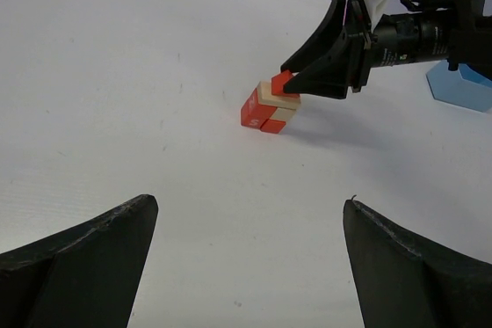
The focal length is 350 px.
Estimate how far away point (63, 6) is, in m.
0.471
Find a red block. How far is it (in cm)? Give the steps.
Position in the image: (255, 114)
Endpoints: (245, 103), (265, 121)
Apparent size = √((265 - 245)² + (121 - 103)²) = 27 px
Real size ≈ 3.9 cm
Distance = focal length × real size / apparent size = 350 × 3.9 / 27 = 50.6 cm
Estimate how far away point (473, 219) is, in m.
0.634
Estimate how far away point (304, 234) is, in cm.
47.6
